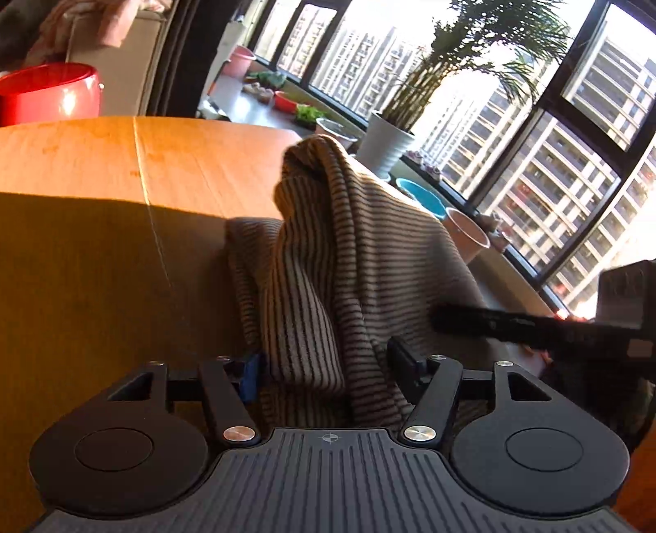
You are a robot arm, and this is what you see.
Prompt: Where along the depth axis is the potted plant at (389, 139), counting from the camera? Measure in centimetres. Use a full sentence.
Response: The potted plant at (389, 139) has a depth from the camera of 167.1 centimetres.

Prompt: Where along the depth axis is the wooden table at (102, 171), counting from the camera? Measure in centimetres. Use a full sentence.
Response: The wooden table at (102, 171) has a depth from the camera of 21.2 centimetres.

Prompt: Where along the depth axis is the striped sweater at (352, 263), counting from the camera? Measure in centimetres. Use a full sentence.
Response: The striped sweater at (352, 263) has a depth from the camera of 13.9 centimetres.

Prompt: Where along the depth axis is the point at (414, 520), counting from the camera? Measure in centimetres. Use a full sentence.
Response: The point at (414, 520) has a depth from the camera of 3.8 centimetres.

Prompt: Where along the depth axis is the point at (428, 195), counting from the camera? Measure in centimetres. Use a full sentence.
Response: The point at (428, 195) has a depth from the camera of 174.8 centimetres.

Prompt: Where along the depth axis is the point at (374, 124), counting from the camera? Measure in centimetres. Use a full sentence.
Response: The point at (374, 124) has a depth from the camera of 167.9 centimetres.

